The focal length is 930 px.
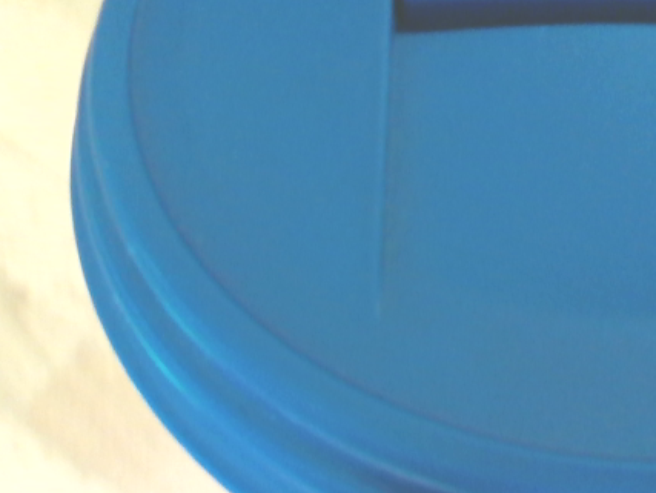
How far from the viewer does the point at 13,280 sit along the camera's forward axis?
0.382 m

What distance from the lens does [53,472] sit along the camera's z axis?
1.282 feet

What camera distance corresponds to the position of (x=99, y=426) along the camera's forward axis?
386mm

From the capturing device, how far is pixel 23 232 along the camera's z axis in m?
0.381

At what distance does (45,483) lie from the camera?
1.286 ft

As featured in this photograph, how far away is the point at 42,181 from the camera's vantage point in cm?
37.9

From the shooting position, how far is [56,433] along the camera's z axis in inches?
15.28
